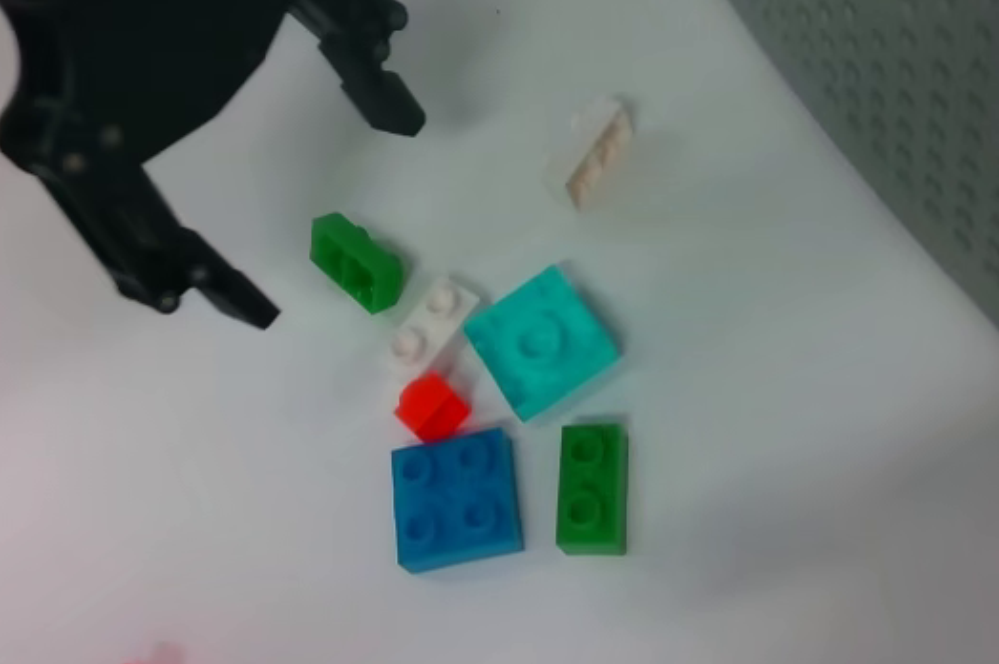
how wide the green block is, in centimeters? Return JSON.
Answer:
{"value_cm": 1.8}
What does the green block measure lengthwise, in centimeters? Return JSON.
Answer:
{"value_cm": 3.6}
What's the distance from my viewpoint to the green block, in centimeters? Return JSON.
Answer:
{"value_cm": 33.5}
